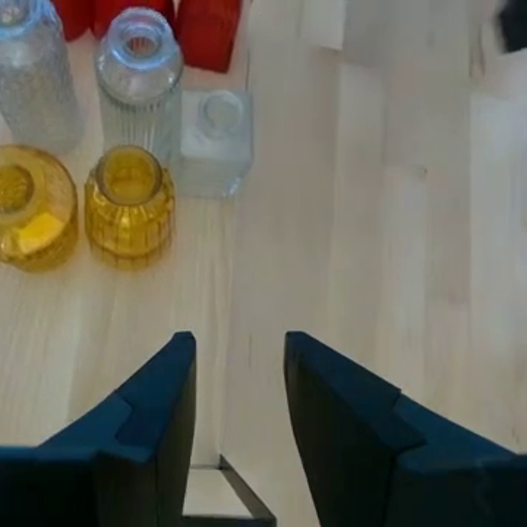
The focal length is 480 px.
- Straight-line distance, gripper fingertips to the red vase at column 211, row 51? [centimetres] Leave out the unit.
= 33.9
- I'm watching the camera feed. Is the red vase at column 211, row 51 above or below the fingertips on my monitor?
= above
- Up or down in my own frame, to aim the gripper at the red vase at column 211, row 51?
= up
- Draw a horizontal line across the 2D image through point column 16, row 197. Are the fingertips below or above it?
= below
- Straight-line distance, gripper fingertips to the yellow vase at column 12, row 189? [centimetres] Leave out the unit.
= 19.7
